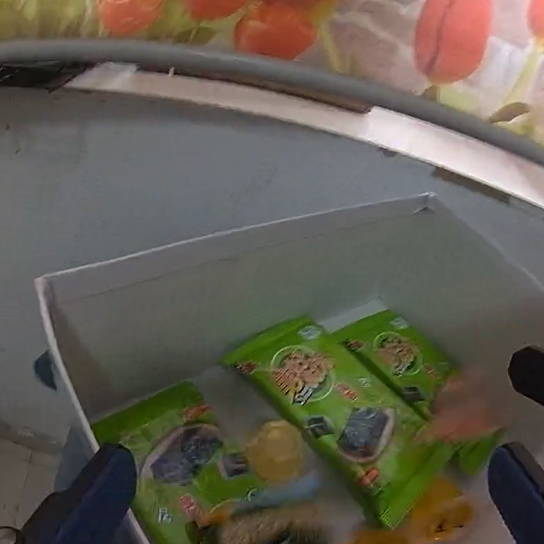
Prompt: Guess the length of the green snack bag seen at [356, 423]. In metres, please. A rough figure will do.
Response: 0.15 m.

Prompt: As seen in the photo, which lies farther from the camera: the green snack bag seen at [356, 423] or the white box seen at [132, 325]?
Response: The green snack bag.

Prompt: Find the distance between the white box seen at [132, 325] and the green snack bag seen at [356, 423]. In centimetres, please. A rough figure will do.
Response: 14 cm.

